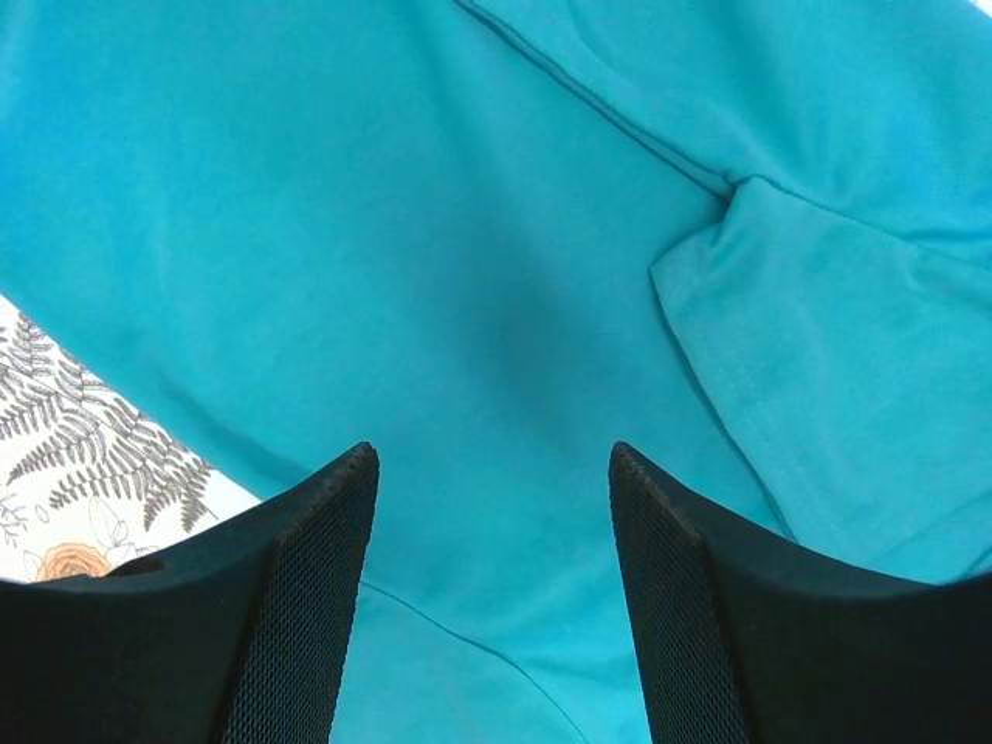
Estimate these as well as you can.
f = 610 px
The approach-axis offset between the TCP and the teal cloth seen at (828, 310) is three inches.
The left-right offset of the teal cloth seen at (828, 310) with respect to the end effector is five inches to the right.
